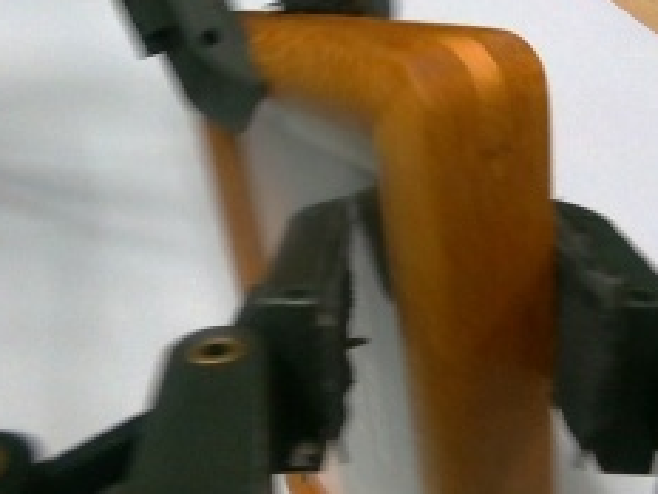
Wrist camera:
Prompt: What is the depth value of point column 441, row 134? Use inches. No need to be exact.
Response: 3

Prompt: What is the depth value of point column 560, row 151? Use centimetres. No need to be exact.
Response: 37

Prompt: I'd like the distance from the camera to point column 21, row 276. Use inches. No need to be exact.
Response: 12

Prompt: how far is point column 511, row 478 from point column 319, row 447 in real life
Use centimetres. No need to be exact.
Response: 4

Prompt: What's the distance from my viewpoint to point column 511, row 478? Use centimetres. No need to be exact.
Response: 10

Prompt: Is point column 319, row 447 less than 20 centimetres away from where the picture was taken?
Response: yes

